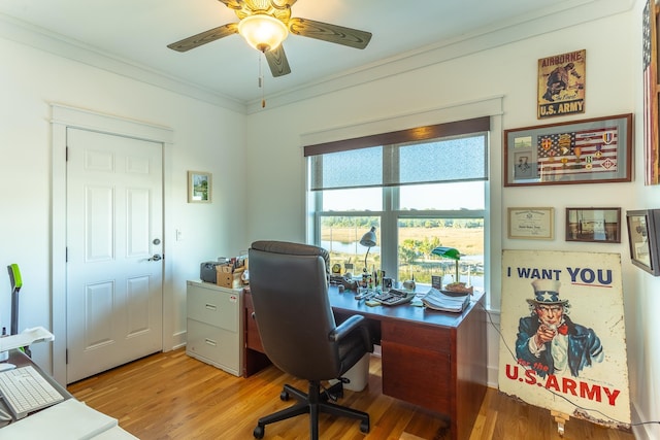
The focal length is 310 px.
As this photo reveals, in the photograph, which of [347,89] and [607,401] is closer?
[607,401]

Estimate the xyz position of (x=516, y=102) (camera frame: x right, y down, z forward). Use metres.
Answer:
(1.30, -0.82, 2.19)

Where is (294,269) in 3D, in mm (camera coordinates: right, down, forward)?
(-177, 247, 1566)

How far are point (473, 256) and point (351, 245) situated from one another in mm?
1111

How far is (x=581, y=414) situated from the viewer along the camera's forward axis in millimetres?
1790

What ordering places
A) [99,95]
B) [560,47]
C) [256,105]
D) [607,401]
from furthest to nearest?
[256,105], [99,95], [560,47], [607,401]

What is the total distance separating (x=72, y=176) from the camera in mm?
2404

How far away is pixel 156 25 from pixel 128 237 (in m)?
1.70

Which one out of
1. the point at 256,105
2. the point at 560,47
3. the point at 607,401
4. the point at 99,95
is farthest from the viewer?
the point at 256,105

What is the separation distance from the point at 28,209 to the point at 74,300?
29.3 inches

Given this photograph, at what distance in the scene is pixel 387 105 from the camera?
8.96 ft

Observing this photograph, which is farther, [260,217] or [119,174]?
[260,217]

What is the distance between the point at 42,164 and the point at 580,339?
147 inches

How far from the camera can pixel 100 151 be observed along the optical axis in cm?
255

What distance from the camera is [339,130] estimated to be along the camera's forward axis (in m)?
2.99

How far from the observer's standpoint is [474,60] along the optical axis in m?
2.33

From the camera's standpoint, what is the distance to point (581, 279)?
1.90 metres

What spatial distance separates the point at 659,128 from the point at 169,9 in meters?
2.69

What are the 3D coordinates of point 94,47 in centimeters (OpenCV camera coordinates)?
(-185, -135, 246)

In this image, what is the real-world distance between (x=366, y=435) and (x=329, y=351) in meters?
0.66

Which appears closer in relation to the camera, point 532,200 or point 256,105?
point 532,200

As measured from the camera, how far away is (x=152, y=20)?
2.13m

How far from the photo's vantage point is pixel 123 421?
1962 mm
